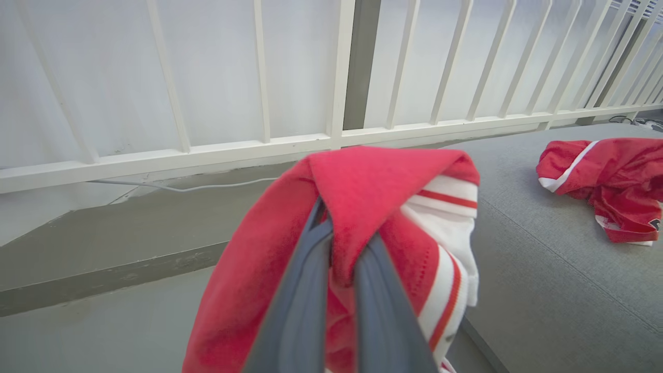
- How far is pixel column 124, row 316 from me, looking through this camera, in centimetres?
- It's about 52.2 cm away.
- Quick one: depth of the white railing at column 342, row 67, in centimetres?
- Looks like 64.6 cm.
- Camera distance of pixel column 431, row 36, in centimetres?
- The camera is 93.5 cm from pixel column 431, row 36.
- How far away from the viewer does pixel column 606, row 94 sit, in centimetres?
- Pixel column 606, row 94 sits about 143.4 cm away.
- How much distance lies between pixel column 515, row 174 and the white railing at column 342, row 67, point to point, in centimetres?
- Looks like 45.9 cm.
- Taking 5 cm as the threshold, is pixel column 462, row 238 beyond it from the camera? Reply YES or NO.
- YES
